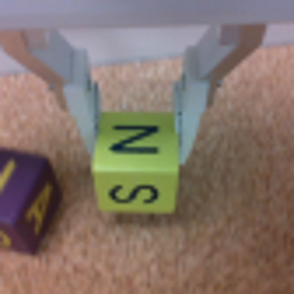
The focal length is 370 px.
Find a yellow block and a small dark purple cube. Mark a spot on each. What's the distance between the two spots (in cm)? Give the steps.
Yellow block: pixel (134, 166), depth ≈ 15.3 cm
Small dark purple cube: pixel (22, 190), depth ≈ 15.3 cm
Gap across the image ≈ 4.7 cm
Depth gap = 15.3 − 15.3 = 0.0 cm
Distance = √(gap across the image² + depth gap²) = √(4.7² + 0.0²) = 4.7 cm
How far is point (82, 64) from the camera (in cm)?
14.2
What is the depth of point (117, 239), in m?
0.18
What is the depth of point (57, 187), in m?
0.18
